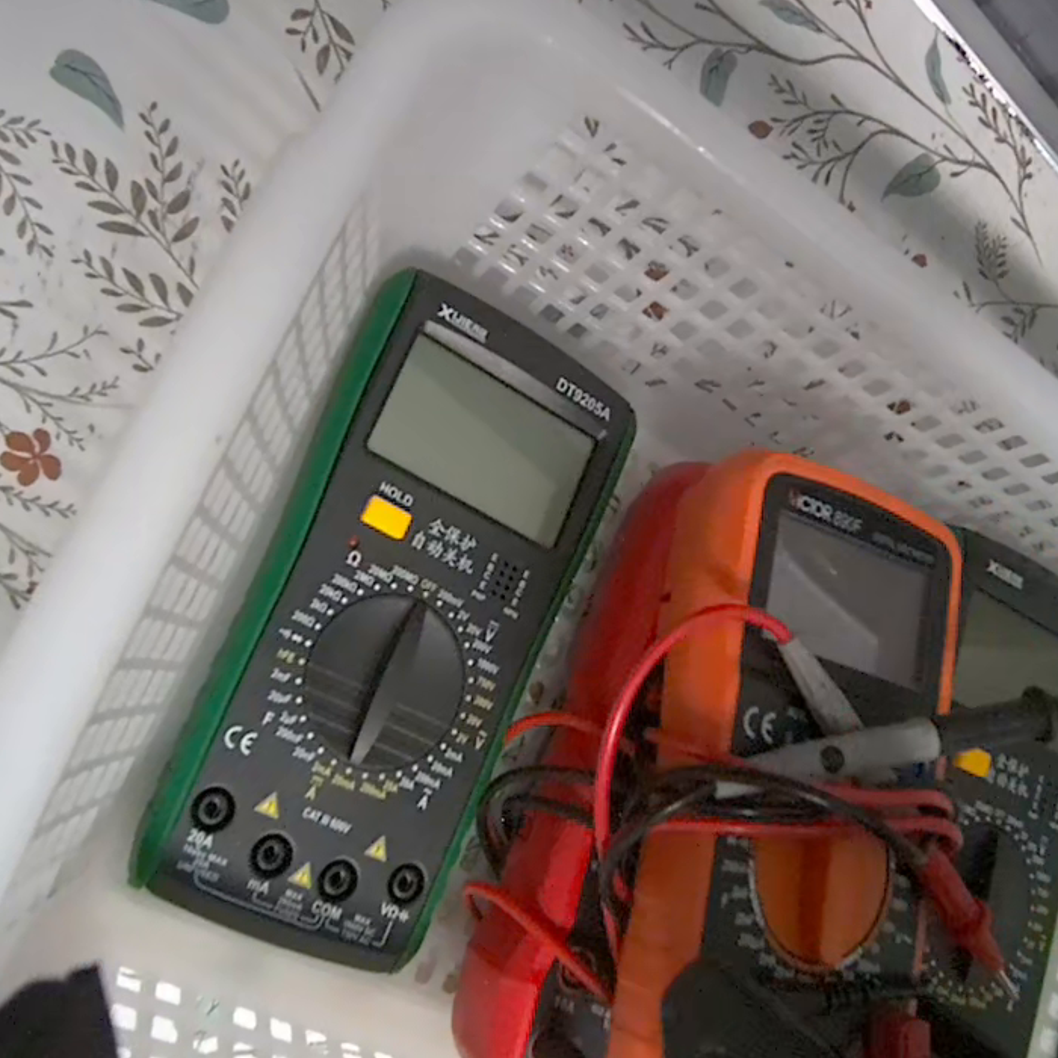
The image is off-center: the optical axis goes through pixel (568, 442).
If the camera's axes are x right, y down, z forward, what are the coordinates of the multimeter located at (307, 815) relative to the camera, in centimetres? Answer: (-6.8, 8.9, 26.4)
